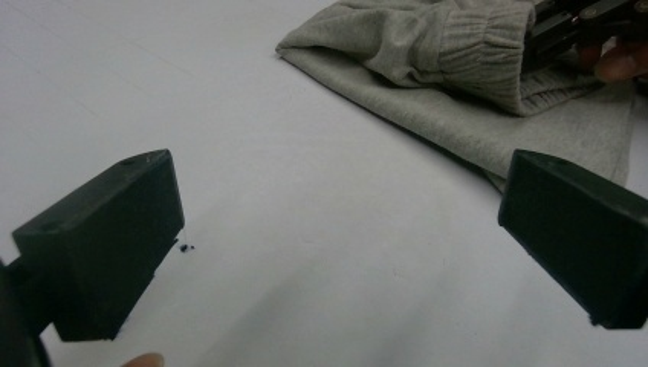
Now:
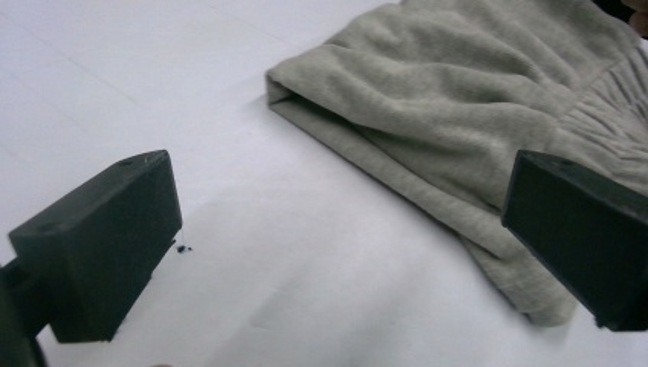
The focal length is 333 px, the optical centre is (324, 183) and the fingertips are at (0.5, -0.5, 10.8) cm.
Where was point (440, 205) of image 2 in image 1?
[468, 146]
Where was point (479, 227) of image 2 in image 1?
[504, 162]
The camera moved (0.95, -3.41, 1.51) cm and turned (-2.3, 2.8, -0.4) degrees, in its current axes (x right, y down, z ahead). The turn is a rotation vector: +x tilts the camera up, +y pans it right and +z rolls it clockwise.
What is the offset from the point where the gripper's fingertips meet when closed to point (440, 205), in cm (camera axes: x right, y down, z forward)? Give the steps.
Match in image 1: (468, 146)
Lens distortion: small
Without the rotation = (468, 146) rotated by (2.3, -2.8, 0.4) degrees = (450, 134)
Shift in y = 134 - 205 = -71 px
Pixels from centre = 134 - 183 = -49 px
Depth = (focal length × move down - pixels from centre × move ahead) / shift = (333 × (-3.41) - (-49) × 1.51) / (-71) = (-1135.53 - (-73.99)) / (-71) = -1061.54 / (-71) = 15.0 cm
Right of the camera = (x - centre x) × depth / focal length = (440 - 324) × 15.0 / 333 = 5.2 cm
Down from the camera = (y - centre y) × depth / focal length = (205 - 183) × 15.0 / 333 = 1.0 cm
Offset = (right, down, depth) - fingertips = (5.2, 1.0, 15.0) - (0.5, -0.5, 10.8) = (4.7, 1.5, 4.2) cm
Would closing now pinch that exact spot? no
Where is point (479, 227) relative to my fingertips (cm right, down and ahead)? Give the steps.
Match in image 1: (504, 162)
Lens distortion: small
Without the rotation = (504, 162) rotated by (2.3, -2.8, 0.4) degrees = (484, 150)
Shift in y = 150 - 227 = -77 px
Pixels from centre = 150 - 183 = -33 px
Depth = (focal length × move down - pixels from centre × move ahead) / shift = (333 × (-3.41) - (-33) × 1.51) / (-77) = (-1135.53 - (-49.83)) / (-77) = -1085.7 / (-77) = 14.1 cm
Right of the camera = (x - centre x) × depth / focal length = (479 - 324) × 14.1 / 333 = 6.6 cm
Down from the camera = (y - centre y) × depth / focal length = (227 - 183) × 14.1 / 333 = 1.9 cm
Offset = (right, down, depth) - fingertips = (6.6, 1.9, 14.1) - (0.5, -0.5, 10.8) = (6.1, 2.4, 3.3) cm
Would closing now pinch that exact spot? no
